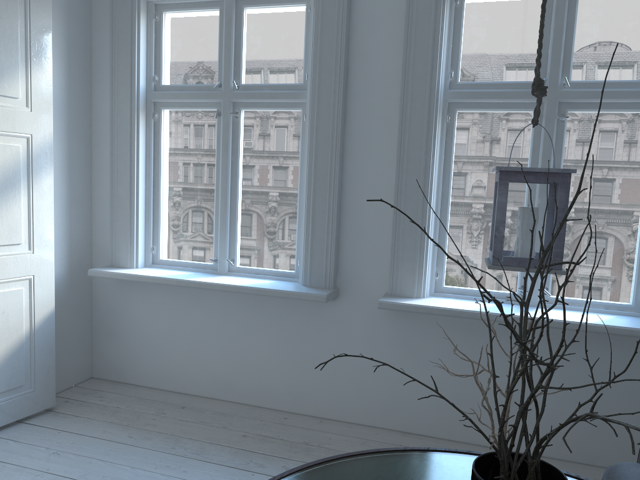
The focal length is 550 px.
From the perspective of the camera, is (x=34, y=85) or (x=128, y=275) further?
(x=128, y=275)

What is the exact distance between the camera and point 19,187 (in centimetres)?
276

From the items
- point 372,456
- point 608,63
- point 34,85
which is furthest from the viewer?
point 34,85

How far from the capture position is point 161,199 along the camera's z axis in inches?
133

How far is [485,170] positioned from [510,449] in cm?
199

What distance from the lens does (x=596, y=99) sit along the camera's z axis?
8.49 ft

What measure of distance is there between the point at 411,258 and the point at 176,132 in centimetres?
160

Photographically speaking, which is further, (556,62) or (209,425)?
(209,425)

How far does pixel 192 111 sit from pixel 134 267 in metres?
0.99

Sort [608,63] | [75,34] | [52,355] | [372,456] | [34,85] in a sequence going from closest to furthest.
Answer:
[372,456] < [608,63] < [34,85] < [52,355] < [75,34]

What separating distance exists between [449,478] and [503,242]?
28.1 inches

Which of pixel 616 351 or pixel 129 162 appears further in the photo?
pixel 129 162

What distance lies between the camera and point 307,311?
310 cm

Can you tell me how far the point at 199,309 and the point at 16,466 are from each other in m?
1.21

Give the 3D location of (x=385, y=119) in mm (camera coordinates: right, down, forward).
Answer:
(340, -674, 2861)

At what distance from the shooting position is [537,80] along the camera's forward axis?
1.73 m

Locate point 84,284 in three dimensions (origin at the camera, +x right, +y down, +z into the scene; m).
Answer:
(-1.47, 0.22, 3.46)

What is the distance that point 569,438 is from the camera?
108 inches

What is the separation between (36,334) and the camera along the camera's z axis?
2.92m

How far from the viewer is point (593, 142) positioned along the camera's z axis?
266 centimetres

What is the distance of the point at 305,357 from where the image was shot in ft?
10.3

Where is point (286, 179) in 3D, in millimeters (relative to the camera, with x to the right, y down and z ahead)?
(-189, -403, 3141)

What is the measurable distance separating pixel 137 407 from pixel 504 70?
267 centimetres
